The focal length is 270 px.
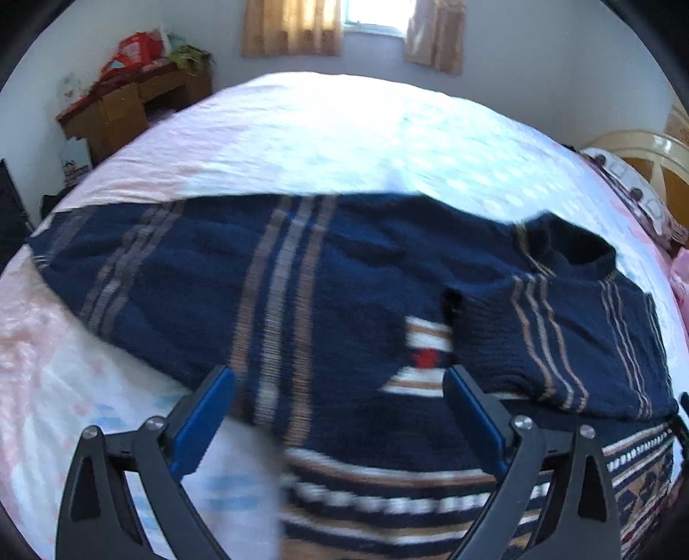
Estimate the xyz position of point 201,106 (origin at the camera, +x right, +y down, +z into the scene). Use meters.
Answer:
(-0.346, -0.481, 0.483)

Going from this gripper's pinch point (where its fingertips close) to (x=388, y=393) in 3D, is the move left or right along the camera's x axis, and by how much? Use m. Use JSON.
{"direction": "right", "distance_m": 0.026}

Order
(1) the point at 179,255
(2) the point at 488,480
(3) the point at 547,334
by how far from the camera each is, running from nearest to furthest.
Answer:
(2) the point at 488,480 < (3) the point at 547,334 < (1) the point at 179,255

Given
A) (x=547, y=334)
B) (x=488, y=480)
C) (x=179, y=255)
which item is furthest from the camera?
(x=179, y=255)

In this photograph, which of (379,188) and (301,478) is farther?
(379,188)

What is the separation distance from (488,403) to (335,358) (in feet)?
0.257

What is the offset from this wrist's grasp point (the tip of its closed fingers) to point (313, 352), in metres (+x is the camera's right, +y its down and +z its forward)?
(-0.011, -0.005, 0.003)

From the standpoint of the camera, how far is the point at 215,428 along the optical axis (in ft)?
0.278

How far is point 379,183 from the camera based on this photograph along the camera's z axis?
25.4 cm

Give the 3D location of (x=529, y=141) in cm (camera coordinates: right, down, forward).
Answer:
(56.1, -44.0, 51.5)

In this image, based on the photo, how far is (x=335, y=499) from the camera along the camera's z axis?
0.090 metres

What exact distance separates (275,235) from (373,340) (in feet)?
0.346

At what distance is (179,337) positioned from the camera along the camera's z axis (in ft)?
0.436

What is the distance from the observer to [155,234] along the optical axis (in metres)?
0.186

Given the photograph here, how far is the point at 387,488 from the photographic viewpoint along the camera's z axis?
0.306 feet

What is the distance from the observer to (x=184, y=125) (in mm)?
378

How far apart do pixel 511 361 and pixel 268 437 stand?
0.138m

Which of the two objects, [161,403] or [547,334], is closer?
[161,403]

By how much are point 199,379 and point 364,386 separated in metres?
0.087

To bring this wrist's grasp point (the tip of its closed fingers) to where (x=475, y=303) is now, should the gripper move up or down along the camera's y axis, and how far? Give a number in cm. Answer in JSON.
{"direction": "up", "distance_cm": 2.9}

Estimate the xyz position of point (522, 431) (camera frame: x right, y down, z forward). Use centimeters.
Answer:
(5.9, 4.3, 5.9)

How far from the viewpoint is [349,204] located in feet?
0.691

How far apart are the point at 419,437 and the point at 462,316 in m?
0.071

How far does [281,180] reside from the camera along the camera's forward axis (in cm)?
24.9

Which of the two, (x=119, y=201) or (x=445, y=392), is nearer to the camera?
(x=445, y=392)

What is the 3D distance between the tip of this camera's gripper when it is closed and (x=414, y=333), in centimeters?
4.7

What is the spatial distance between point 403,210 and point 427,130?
313 mm
